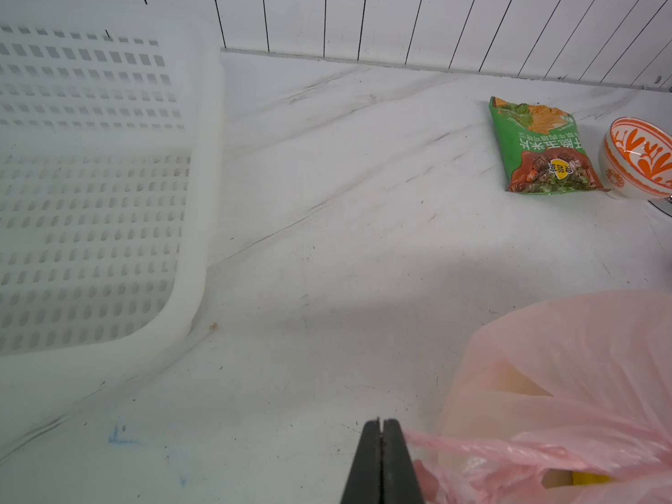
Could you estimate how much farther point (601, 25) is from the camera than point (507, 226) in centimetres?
about 11.5 cm
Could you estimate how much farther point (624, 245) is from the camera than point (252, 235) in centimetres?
about 4.4 cm
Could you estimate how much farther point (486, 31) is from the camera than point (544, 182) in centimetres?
about 11.2 cm
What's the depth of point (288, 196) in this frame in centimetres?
about 31.4 cm
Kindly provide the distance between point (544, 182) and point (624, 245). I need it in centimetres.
about 12.5 cm
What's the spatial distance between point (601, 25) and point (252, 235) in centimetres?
about 60.9 cm
